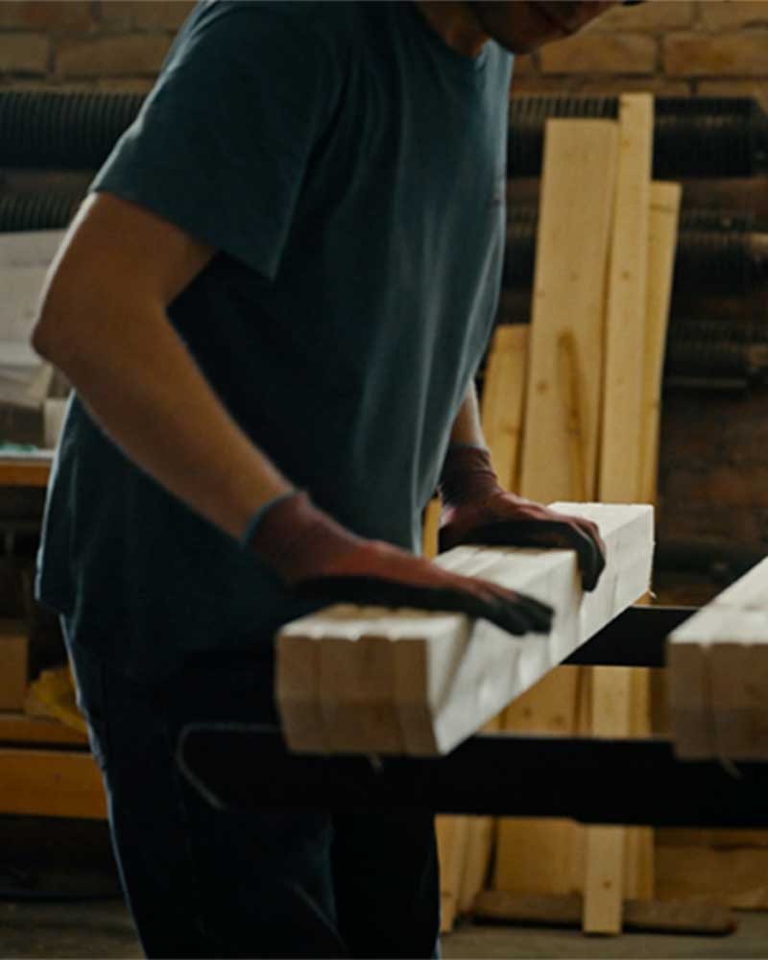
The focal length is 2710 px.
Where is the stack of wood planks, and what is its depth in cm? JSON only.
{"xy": [542, 457], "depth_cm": 435.4}
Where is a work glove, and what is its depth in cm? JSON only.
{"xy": [376, 569], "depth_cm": 227.2}
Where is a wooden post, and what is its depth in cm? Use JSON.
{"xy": [618, 456], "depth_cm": 432.2}
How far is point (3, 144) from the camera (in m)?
4.630
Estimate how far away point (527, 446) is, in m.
4.363
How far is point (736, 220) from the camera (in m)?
4.478
